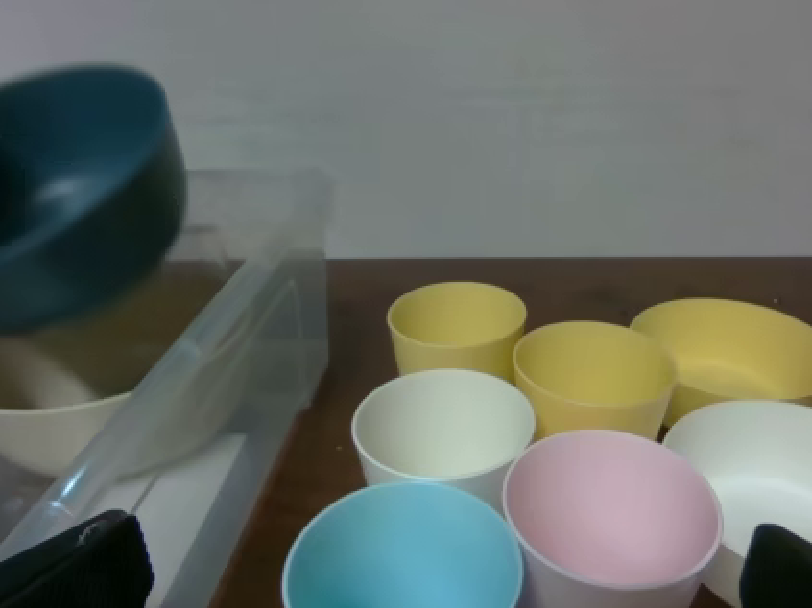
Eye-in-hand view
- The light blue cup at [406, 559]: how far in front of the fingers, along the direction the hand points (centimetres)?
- around 11.5 centimetres
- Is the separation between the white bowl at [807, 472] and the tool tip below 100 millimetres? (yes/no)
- no
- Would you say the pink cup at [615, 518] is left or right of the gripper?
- right
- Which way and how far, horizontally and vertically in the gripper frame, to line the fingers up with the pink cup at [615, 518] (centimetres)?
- 7.4 centimetres right / 10.4 centimetres down
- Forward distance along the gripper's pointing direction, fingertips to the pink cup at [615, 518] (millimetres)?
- around 135 millimetres
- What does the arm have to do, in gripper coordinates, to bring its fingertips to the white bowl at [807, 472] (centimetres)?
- 19.2 centimetres right / 12.4 centimetres down / 19.5 centimetres forward
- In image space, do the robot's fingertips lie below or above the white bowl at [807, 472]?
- below
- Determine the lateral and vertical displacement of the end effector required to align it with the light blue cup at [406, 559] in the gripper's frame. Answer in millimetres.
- 12 millimetres left / 108 millimetres down
